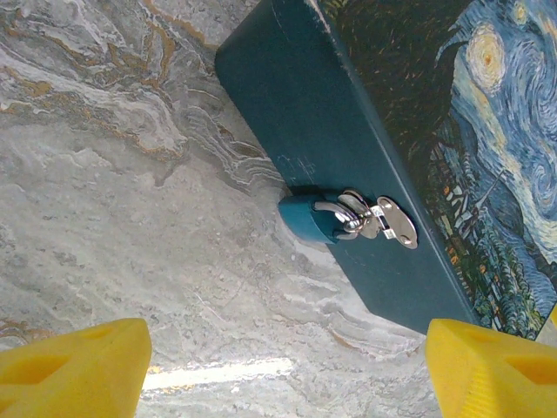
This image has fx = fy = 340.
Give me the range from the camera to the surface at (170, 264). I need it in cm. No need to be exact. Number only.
14
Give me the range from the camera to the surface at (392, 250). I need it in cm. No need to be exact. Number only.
13
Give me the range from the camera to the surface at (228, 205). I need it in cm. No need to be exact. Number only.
15
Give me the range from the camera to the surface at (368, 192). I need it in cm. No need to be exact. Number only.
12
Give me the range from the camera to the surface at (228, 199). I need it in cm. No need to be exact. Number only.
15
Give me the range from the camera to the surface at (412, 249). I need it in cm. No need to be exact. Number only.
12
